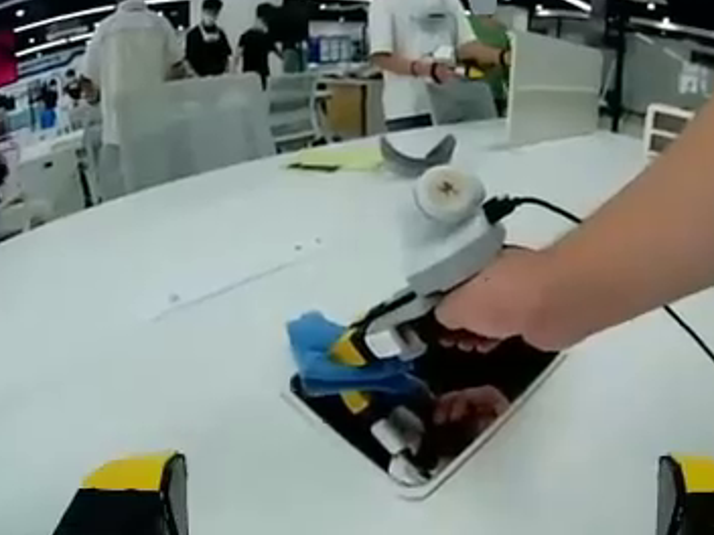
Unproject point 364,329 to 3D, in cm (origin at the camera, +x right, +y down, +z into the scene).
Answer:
(0.5, 5.0, 34.8)

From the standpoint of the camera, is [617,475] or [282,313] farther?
[282,313]

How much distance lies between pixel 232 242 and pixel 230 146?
60.3 cm

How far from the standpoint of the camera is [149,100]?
0.99 meters

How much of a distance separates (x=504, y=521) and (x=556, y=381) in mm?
161

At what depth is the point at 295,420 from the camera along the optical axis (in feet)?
1.13

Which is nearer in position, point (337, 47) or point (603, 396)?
point (603, 396)

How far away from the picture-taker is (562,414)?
12.69 inches

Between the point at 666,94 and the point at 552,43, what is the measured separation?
568.3 cm

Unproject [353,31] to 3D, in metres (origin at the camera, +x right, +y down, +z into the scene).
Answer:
(-0.134, -3.393, 5.541)

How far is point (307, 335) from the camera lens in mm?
404

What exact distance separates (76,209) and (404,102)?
2.08m

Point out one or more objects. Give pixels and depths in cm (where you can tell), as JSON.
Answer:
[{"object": "blue cleaning cloth", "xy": [331, 357], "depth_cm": 38.0}, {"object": "white table", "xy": [143, 323], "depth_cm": 47.7}, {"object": "dark mirror", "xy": [449, 422]}, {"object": "black cable", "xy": [692, 333]}]

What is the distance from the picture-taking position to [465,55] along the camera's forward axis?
5.257ft

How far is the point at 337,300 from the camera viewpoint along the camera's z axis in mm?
506

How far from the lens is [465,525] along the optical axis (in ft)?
0.80

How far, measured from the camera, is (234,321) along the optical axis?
0.48 meters

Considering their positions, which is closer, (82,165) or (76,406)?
(76,406)
